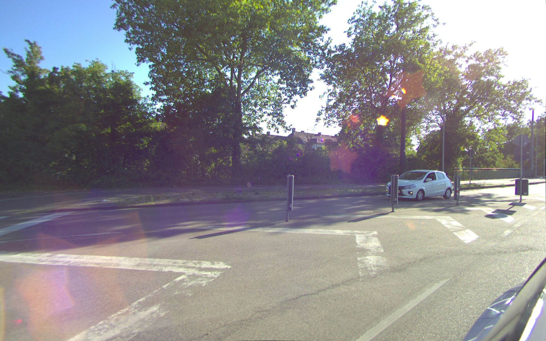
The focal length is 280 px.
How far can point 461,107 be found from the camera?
3056cm

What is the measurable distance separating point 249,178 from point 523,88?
26.6 meters

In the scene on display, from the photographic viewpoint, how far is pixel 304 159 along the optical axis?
860 inches

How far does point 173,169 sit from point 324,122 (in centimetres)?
1535

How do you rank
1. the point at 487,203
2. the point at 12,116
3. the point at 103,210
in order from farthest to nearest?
the point at 12,116
the point at 487,203
the point at 103,210

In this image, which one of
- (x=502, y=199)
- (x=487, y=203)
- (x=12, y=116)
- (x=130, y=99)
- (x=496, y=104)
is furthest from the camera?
(x=496, y=104)

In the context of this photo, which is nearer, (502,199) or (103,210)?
(103,210)

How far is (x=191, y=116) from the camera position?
60.1 ft

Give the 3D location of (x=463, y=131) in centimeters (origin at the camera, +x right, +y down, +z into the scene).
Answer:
(2087, -374, 3033)

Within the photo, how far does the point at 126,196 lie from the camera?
1242 cm

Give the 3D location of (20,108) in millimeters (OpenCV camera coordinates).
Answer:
(-16197, -3654, 18381)

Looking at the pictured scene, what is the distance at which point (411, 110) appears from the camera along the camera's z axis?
102 ft

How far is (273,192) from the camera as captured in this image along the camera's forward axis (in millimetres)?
14721

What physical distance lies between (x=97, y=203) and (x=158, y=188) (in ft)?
17.3

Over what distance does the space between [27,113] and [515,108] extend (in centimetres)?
3618

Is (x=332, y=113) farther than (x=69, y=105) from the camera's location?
Yes

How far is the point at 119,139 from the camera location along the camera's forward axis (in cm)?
1893

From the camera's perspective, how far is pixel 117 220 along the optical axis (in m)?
7.99

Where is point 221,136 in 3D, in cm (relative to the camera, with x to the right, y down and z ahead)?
(-312, -193, 1838)

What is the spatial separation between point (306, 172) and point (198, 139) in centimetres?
887

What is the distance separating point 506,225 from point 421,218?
6.43 feet

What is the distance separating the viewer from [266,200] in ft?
42.3

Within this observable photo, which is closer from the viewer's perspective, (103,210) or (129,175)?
(103,210)
